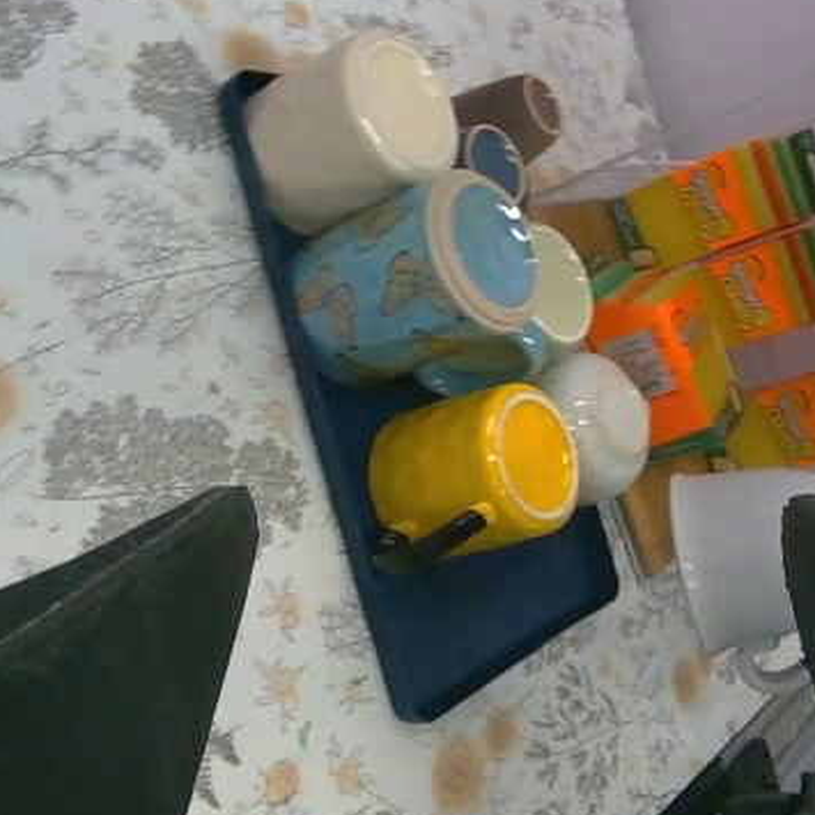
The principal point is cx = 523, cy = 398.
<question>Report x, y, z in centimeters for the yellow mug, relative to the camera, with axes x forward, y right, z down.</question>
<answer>(45.3, -2.5, 3.7)</answer>
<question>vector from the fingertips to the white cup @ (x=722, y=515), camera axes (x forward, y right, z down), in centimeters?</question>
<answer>(24.0, 8.7, 3.2)</answer>
